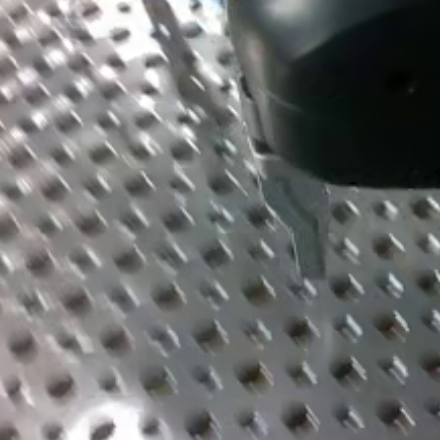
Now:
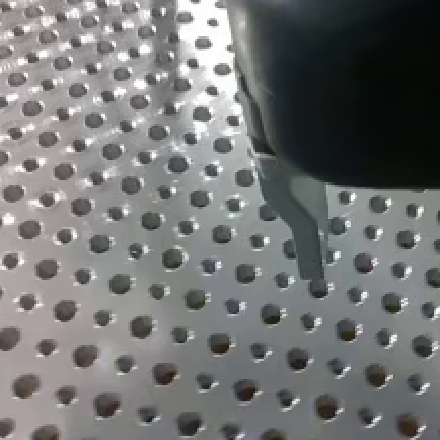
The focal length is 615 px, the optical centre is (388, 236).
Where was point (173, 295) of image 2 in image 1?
[320, 377]
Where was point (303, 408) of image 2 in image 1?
out of view
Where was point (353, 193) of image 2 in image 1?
out of view
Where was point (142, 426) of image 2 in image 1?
out of view
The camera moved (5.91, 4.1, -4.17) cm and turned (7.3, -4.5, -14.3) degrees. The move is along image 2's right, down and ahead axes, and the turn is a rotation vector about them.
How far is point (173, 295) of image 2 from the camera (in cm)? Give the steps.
In image 1: (320, 377)
Lens distortion: small
With the camera's turn undone = (320, 377) rotated by (-7.3, 4.5, 14.3) degrees = (323, 444)
Shift in x = 323 - 173 = 150 px
Pixels from centre = 323 - 388 = -65 px
Depth = (focal length × move right - pixels from centre × move ahead) / shift = (615 × 5.91 - (-65) × (-4.17)) / 150 = (3634.65 - 271.05) / 150 = 3363.6 / 150 = 22.4 cm
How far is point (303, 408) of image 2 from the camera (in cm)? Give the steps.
In image 1: out of view, so can't triangulate
Estimated depth ≈ 20.7 cm
